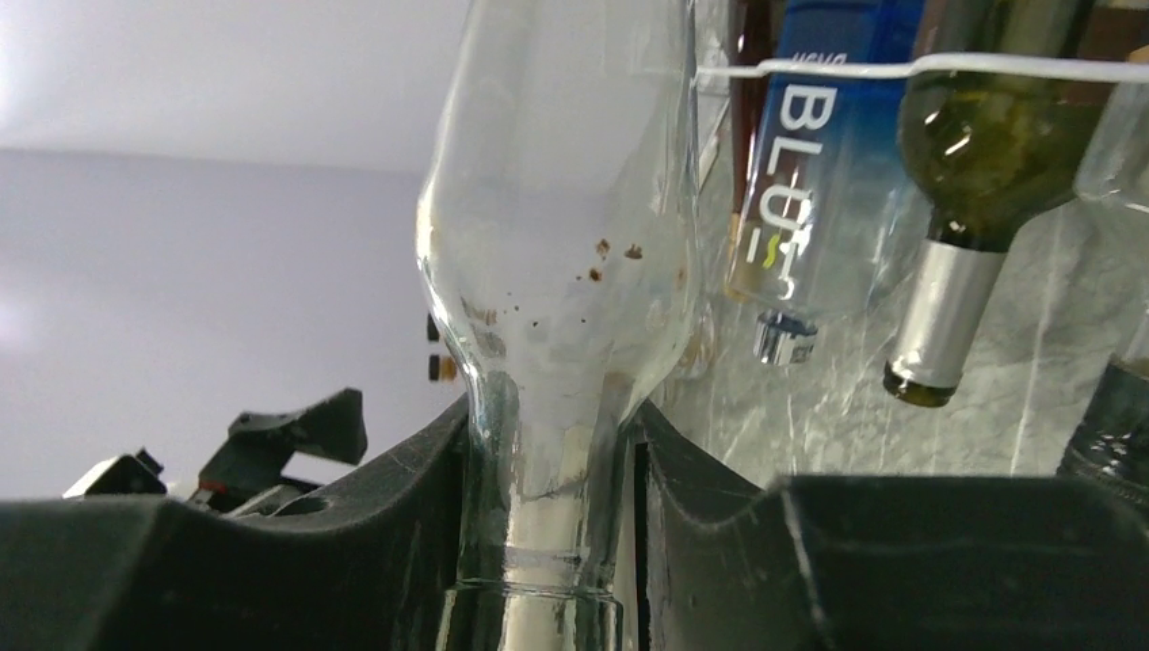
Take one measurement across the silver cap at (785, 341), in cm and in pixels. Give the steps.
Physical span ≈ 3.2 cm
Endpoints: (756, 332), (811, 350)
Span in pixels = √((811 − 756)² + (350 − 332)²) = 58 px
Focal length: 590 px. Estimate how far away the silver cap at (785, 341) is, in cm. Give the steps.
Distance from the camera = focal length × physical span / span in pixels = 590 × 3.2 / 58 = 32.6 cm
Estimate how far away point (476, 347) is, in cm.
10.7
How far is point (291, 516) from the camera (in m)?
0.060
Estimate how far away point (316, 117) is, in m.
0.786
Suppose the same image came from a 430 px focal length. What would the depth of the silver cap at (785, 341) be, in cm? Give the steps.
Distance from the camera = focal length × physical span / span in pixels = 430 × 3.2 / 58 = 23.7 cm
